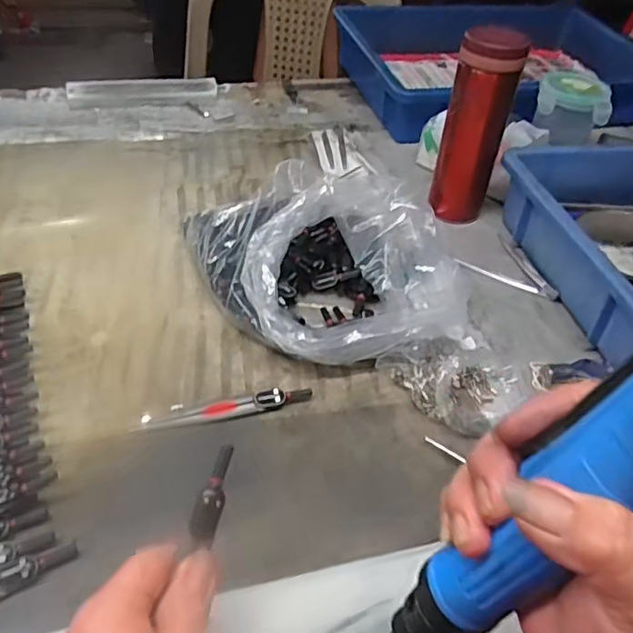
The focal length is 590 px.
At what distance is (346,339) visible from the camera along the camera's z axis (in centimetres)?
44.4

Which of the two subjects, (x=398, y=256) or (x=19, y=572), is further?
(x=398, y=256)

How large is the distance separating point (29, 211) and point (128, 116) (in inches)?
8.72

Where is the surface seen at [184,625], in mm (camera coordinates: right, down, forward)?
(-53, 124, 237)

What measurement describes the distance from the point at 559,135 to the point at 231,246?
47.9 centimetres

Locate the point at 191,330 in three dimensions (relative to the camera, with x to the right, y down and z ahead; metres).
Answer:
(-0.104, 0.012, 0.490)

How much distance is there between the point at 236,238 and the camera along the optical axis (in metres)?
0.517

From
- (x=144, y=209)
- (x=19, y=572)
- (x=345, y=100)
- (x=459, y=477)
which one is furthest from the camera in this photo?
(x=345, y=100)

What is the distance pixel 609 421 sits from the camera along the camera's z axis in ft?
0.579

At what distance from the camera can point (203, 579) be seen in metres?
0.260

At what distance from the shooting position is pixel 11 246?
0.563 metres

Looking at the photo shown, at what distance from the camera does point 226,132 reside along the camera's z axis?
29.48 inches

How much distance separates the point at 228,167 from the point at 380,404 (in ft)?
1.237

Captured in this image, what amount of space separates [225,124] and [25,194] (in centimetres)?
26.8

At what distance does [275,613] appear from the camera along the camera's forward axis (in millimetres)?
326

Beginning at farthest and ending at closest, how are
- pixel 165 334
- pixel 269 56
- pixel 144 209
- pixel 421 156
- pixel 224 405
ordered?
pixel 269 56, pixel 421 156, pixel 144 209, pixel 165 334, pixel 224 405

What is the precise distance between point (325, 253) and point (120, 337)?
204 millimetres

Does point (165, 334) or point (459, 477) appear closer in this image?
point (459, 477)

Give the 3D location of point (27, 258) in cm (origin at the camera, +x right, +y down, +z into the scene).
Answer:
(-27.0, -5.4, 55.3)

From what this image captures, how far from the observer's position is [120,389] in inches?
17.49

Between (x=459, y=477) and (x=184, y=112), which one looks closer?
(x=459, y=477)

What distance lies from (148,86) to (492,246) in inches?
20.74

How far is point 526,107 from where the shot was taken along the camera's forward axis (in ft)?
2.393
